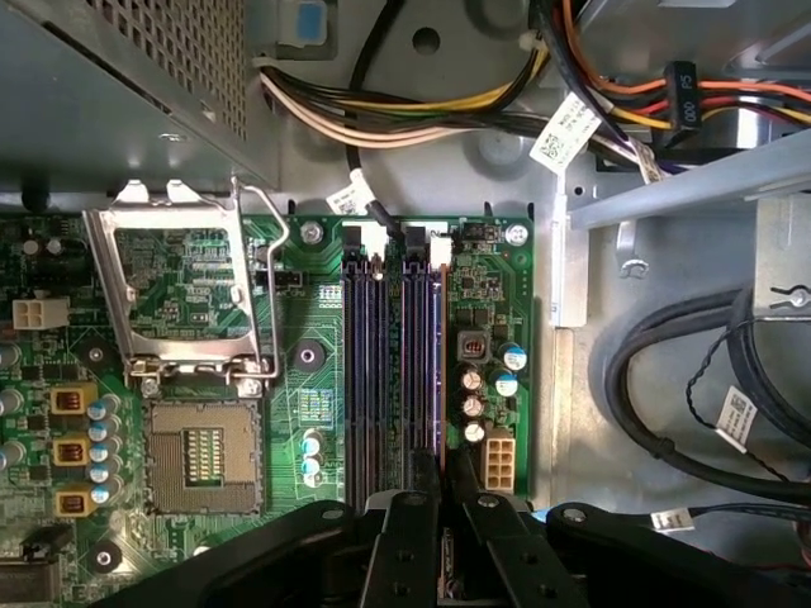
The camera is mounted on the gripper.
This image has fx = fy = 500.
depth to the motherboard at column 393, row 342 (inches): 7
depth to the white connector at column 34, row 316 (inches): 6
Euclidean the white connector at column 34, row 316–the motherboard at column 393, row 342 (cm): 12
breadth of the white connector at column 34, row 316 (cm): 1
